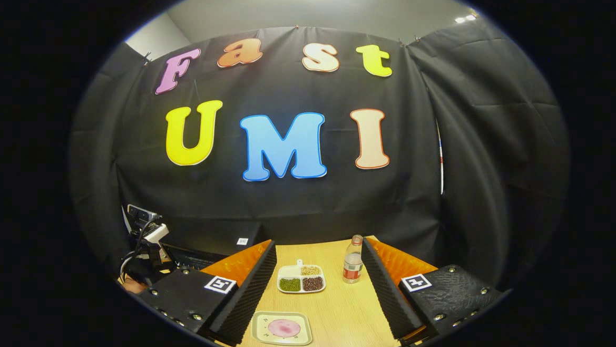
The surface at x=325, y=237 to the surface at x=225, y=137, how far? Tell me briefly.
That's roughly 72.1 centimeters.
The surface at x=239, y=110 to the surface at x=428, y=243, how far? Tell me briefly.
That's roughly 140.2 centimeters.
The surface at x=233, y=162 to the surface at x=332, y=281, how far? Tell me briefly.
That's roughly 67.4 centimeters.
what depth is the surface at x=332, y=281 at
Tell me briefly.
It's 46.5 centimeters away.
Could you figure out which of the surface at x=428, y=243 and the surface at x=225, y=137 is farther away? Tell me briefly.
That would be the surface at x=428, y=243.
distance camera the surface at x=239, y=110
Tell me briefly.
Close to 69.8 centimeters.
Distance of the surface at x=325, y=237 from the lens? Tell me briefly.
That's 78.3 centimeters.
